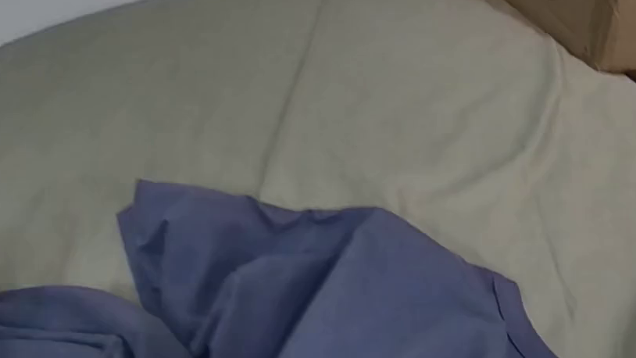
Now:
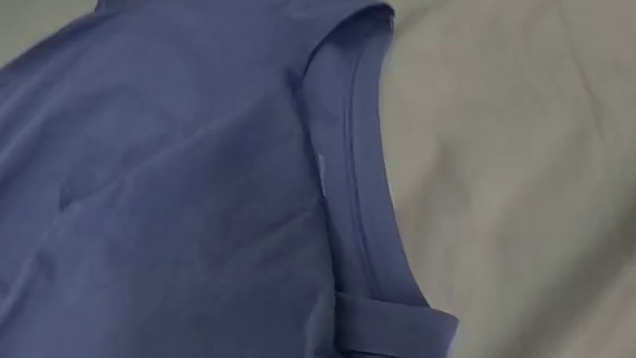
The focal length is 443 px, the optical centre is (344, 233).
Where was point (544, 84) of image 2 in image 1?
[526, 280]
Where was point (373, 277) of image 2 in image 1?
out of view
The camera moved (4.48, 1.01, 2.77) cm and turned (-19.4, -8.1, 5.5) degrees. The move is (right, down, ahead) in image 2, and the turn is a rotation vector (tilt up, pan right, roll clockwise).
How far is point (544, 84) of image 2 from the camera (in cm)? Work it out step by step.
Match in image 1: (526, 280)
Lens distortion: too large to triangulate
Depth ≈ 21.8 cm
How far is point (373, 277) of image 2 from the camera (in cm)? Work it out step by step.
Match in image 1: out of view, so can't triangulate
Depth ≈ 18.6 cm
